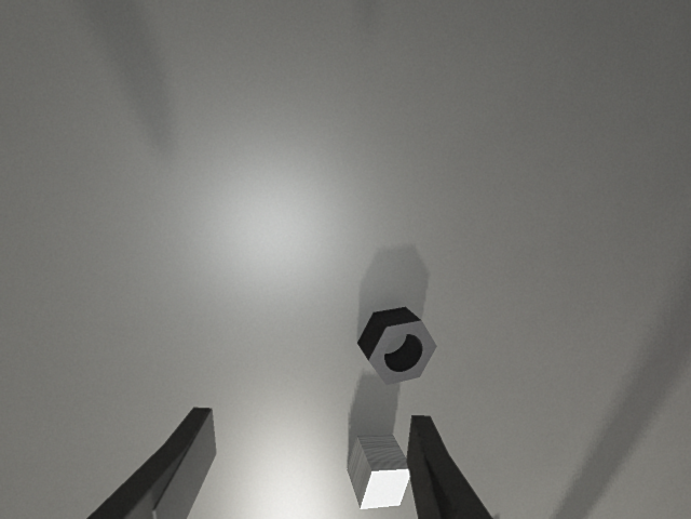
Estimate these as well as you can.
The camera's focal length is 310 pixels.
What's the depth of the nut at 406,354 in this frame? Give it in metres.
=> 0.199 metres
What's the depth to point 335,100? Give it in metres.
=> 0.156 metres
Quick one: point 286,441 nearer the lens than point 635,291?
=> yes
depth of the cube at 378,470
Give it in metres.
=> 0.191 metres
What is the depth value of point 64,74? Give it in metres.
=> 0.124 metres
Can you estimate how far the cube at 378,470 is from point 286,441? Give it in metres.
=> 0.060 metres
